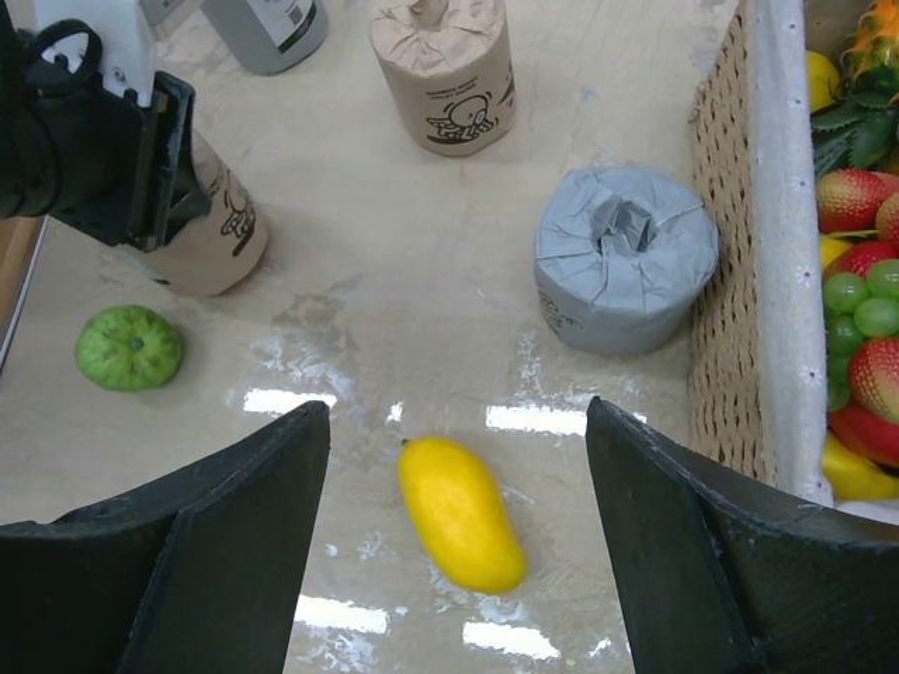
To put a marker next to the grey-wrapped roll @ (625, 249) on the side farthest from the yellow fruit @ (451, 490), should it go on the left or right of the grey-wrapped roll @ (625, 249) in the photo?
right
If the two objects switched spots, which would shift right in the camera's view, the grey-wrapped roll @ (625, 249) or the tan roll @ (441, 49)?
the tan roll
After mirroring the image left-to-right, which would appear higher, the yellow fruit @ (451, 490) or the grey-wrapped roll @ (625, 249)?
the grey-wrapped roll
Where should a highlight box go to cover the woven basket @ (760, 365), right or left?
right
